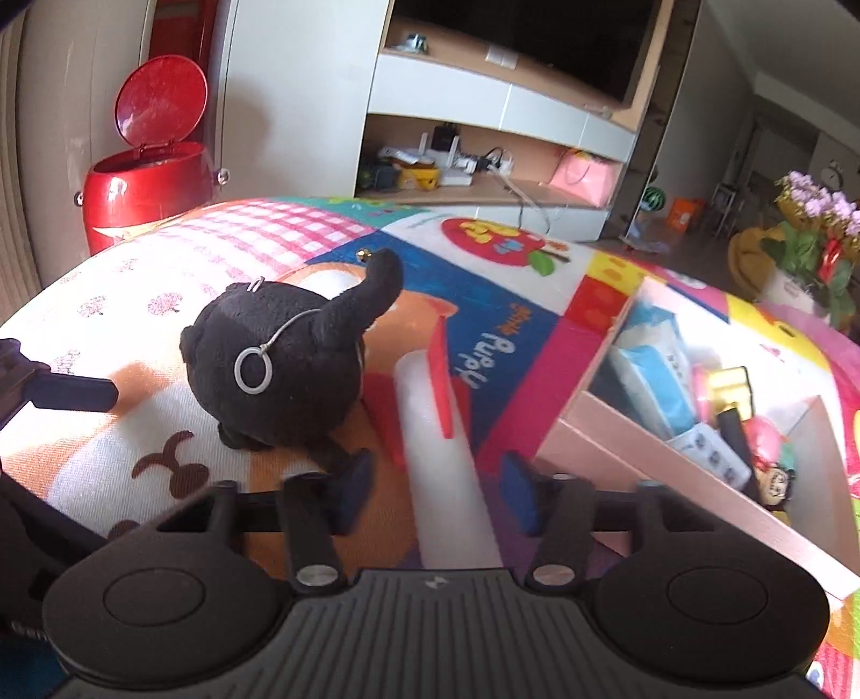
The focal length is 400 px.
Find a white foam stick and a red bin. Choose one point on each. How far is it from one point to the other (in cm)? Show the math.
White foam stick: at (452, 518), depth: about 13.9 cm
Red bin: at (150, 183), depth: about 44.1 cm
Difference in the image plane: about 53.9 cm
Depth difference = 44.1 - 13.9 = 30.2 cm
Straight-line distance = sqrt(difference in the image plane^2 + depth difference^2) = sqrt(53.9^2 + 30.2^2) = 61.8 cm
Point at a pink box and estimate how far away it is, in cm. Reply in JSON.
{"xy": [592, 442], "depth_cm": 15.2}
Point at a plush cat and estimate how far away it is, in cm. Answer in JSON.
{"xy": [273, 357], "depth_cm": 14.1}
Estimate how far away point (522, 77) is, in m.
1.400
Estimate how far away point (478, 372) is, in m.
0.256
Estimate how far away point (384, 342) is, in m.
0.260
